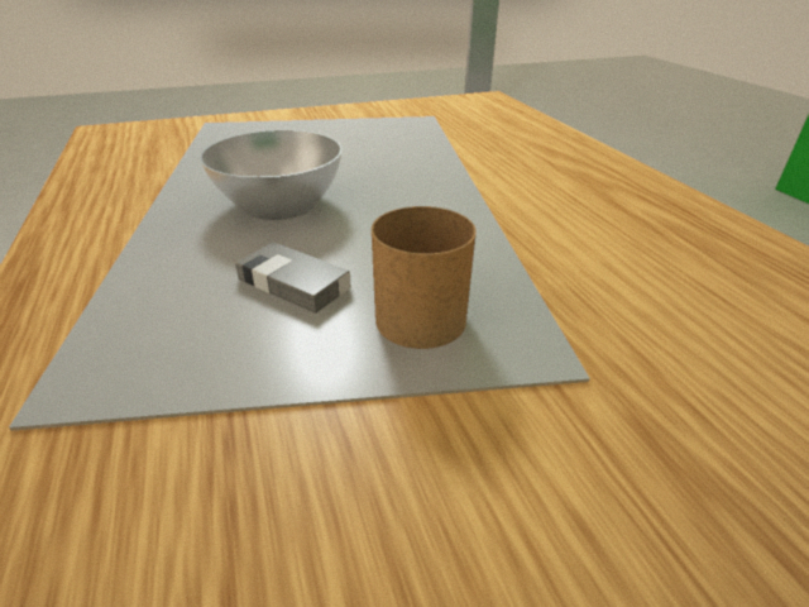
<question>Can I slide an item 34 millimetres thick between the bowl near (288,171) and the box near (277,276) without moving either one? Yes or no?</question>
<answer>Yes.</answer>
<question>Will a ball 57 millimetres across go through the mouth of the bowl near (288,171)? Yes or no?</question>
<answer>Yes.</answer>
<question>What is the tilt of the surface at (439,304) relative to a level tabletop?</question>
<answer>Around 89°.</answer>
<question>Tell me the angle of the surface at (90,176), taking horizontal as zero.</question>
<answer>Around 0°.</answer>
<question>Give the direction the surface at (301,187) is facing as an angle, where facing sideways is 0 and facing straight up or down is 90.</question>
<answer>Around 22°.</answer>
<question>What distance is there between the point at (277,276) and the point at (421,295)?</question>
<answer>Around 122 millimetres.</answer>
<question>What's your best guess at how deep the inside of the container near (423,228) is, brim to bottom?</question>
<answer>Around 67 millimetres.</answer>
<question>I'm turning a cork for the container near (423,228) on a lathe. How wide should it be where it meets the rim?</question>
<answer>Around 62 millimetres.</answer>
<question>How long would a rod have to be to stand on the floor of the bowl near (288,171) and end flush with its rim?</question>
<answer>Around 52 millimetres.</answer>
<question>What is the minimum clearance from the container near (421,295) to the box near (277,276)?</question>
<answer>Around 32 millimetres.</answer>
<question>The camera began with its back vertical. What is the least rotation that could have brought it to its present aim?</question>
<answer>Around 35°.</answer>
